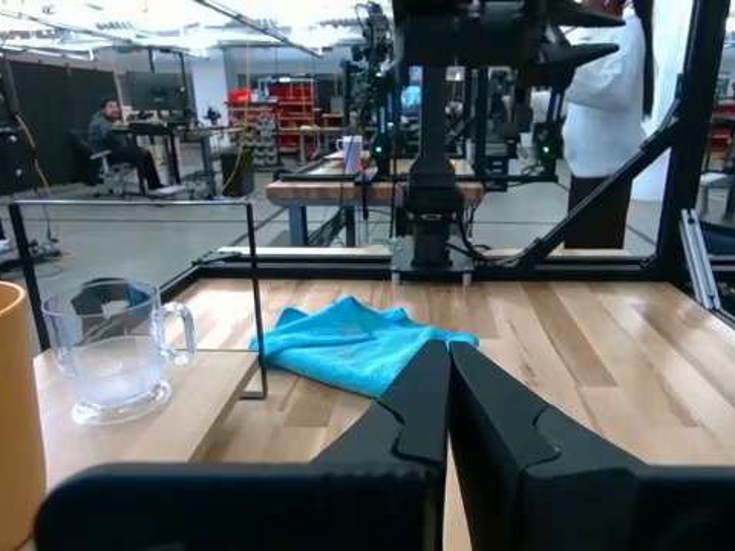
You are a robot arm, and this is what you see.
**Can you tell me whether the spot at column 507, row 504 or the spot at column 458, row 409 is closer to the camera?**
the spot at column 507, row 504

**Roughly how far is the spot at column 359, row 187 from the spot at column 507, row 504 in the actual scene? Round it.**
72 inches

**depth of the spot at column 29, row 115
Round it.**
173 inches

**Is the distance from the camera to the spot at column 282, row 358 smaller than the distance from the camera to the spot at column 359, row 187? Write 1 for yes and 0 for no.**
1

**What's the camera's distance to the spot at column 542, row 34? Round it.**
18 inches

